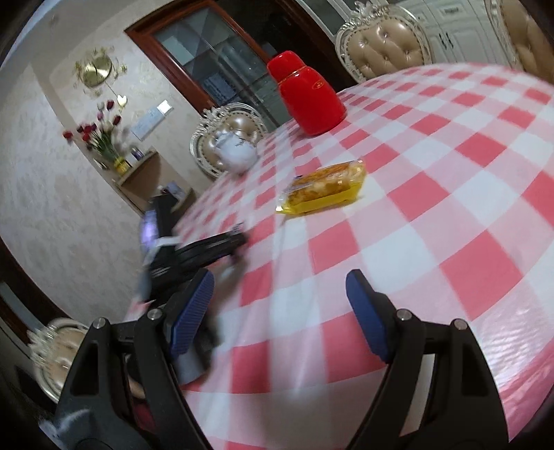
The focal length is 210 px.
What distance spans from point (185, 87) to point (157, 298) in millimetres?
1578

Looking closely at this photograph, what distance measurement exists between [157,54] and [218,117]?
2.504ft

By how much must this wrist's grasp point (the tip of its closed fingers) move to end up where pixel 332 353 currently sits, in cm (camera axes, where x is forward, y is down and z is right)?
(0.8, 6.9, 4.0)

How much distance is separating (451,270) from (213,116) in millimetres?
1518

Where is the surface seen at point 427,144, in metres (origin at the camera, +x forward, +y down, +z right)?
(0.221, -0.096, 0.196)

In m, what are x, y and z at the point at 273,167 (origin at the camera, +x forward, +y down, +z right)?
(0.553, -0.132, -0.016)

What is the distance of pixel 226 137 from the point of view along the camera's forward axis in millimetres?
640

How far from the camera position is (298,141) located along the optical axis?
0.581 meters

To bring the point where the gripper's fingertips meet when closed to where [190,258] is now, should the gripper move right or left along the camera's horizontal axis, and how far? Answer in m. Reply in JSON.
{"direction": "left", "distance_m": 0.097}

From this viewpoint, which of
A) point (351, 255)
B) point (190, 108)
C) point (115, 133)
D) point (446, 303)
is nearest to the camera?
point (446, 303)

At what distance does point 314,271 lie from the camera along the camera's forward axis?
0.215 metres

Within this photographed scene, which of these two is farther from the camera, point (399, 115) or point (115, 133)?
point (115, 133)

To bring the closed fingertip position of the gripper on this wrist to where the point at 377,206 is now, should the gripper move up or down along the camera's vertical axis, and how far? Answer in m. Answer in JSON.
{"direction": "up", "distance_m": 0.048}

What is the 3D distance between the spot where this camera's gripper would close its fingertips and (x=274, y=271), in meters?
0.132

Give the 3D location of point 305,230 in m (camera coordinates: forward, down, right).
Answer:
(0.274, 0.017, 0.033)

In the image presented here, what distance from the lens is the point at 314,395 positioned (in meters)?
0.117

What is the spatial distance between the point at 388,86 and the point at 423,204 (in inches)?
19.29

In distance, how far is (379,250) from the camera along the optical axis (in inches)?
7.05

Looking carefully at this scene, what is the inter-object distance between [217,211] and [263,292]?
0.404 metres

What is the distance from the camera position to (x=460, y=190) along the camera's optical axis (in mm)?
149

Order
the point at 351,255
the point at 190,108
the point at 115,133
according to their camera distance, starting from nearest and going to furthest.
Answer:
1. the point at 351,255
2. the point at 115,133
3. the point at 190,108

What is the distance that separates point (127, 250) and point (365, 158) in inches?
47.67

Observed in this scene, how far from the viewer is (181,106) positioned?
4.118ft

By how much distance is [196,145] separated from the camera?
1298 mm

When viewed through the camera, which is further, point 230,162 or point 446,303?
point 230,162

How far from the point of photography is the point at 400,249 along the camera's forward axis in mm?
163

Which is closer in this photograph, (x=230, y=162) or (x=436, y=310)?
(x=436, y=310)
